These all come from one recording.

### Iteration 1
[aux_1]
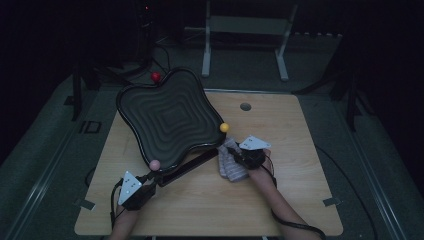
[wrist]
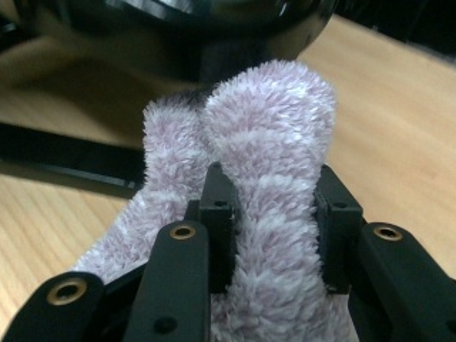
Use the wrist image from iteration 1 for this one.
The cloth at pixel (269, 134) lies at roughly 9.3 cm from the camera.

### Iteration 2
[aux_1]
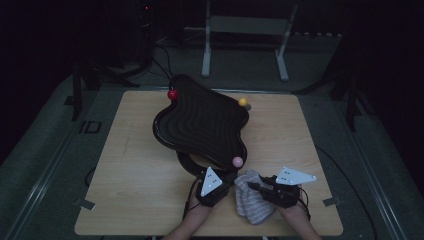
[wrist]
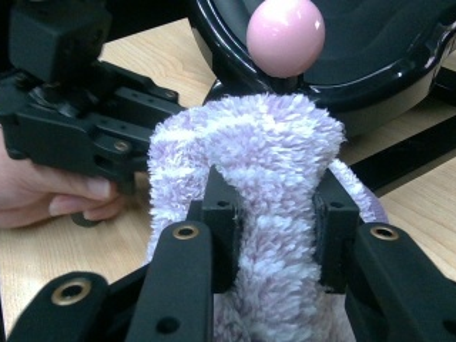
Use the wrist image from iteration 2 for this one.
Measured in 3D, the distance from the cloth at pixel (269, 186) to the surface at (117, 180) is 10.8 cm.
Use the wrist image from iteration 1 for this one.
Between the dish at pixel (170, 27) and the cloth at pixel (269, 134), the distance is 5.4 cm.
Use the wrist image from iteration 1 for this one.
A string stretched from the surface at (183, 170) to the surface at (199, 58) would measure 4.3 cm.
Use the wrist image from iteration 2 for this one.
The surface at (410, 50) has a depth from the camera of 17.4 cm.
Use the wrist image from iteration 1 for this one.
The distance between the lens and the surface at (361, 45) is 33.7 cm.
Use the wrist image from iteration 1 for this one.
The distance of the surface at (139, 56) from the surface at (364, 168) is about 15.6 cm.
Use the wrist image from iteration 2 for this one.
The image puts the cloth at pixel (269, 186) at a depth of 8.3 cm.
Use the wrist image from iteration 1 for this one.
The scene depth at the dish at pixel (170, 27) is 11.0 cm.
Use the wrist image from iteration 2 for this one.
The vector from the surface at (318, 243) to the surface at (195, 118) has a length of 6.2 cm.
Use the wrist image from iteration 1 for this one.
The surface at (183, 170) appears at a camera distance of 11.3 cm.
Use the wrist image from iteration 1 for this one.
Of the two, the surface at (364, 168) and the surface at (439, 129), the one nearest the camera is the surface at (364, 168).
